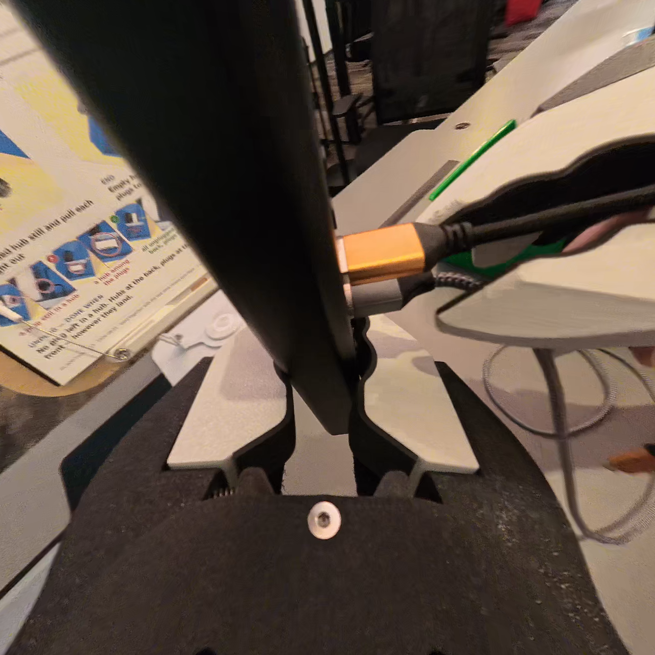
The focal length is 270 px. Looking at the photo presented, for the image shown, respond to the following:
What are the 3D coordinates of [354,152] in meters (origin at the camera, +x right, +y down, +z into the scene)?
(0.225, -1.475, 2.313)

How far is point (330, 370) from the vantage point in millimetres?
80

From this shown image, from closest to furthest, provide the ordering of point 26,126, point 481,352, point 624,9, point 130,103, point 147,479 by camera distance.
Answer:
point 130,103 → point 147,479 → point 26,126 → point 481,352 → point 624,9

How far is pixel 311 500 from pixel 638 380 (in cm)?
36.4

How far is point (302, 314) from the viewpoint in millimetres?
59

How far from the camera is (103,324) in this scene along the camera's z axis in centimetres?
25.0

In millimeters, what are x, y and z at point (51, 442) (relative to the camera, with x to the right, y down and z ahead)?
(-394, 165, 392)

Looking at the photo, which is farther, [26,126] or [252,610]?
[26,126]

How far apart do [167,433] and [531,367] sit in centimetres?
34.0

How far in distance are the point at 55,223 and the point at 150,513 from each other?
27.8 cm

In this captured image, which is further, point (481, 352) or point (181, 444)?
point (481, 352)

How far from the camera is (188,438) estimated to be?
2.64 inches

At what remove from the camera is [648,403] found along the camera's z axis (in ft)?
0.816

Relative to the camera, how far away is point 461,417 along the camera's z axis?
0.074 m

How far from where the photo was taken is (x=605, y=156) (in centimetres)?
7.2

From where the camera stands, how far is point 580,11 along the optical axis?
0.951 m

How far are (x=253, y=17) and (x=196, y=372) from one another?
0.082 meters

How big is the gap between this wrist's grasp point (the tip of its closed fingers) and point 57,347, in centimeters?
24.9

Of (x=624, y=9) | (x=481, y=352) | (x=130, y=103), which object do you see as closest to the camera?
(x=130, y=103)

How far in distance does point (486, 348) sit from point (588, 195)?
0.265 m

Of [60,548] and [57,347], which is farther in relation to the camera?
[57,347]

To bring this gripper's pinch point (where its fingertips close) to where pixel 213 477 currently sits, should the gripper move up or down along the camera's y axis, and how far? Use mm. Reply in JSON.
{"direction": "down", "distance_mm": 41}

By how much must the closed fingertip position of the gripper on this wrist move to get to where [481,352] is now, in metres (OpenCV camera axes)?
(0.177, 0.037, 0.171)

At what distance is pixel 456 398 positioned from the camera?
0.079 meters

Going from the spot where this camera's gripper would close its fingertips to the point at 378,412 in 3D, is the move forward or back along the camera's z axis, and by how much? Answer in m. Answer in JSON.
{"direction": "back", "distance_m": 0.069}

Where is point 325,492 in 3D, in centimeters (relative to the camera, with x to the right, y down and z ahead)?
(-0.2, 16.3, 27.1)

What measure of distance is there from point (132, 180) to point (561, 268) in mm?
313
